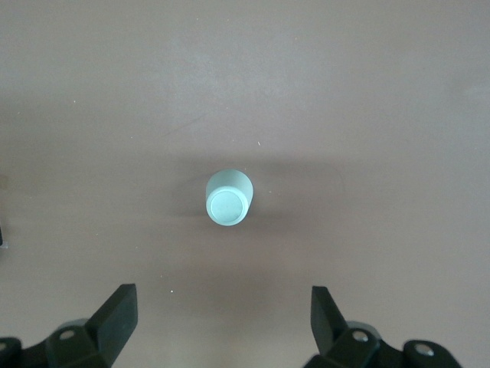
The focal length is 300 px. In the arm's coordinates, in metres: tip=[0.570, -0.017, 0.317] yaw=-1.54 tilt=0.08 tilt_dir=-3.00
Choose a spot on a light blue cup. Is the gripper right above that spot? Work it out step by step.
Light blue cup: pixel (228, 188)
Where the gripper would land: (235, 196)
Gap right in the picture ≈ -0.009 m
Gap up in the picture ≈ 0.010 m
Picture right, in the arm's axes = (cos(yaw), sin(yaw)) = (cos(-1.54), sin(-1.54)) = (0.031, -1.000)
Picture up, in the arm's axes = (-sin(yaw), cos(yaw)) = (1.000, 0.031)
Move = gap right × picture right + gap up × picture up = -0.009 × (0.031, -1.000) + 0.010 × (1.000, 0.031) = (0.010, 0.009) m
Target = tip + move = (0.570, -0.017) + (0.010, 0.009) = (0.580, -0.008) m
Distance to move = √(0.010² + 0.009²) = 0.013 m
Lined up (within 0.02 m)? 0.013 < 0.02, so yes
